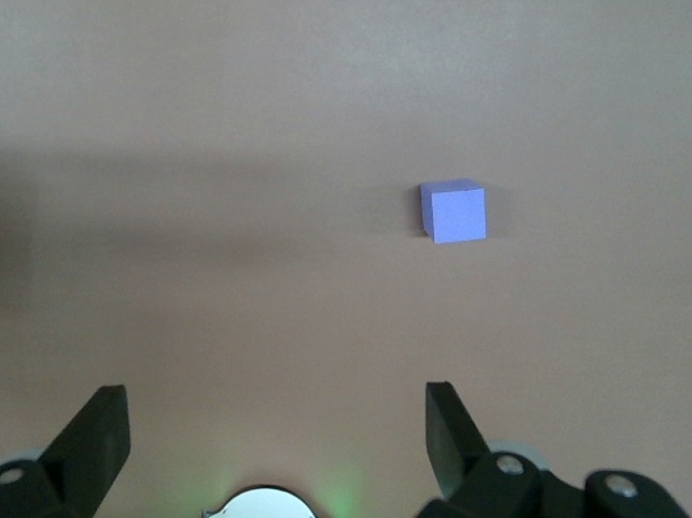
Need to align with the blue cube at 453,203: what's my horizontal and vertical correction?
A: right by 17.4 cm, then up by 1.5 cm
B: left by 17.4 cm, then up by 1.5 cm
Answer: A: right by 17.4 cm, then up by 1.5 cm
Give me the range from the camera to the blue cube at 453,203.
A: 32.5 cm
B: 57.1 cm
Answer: B: 57.1 cm
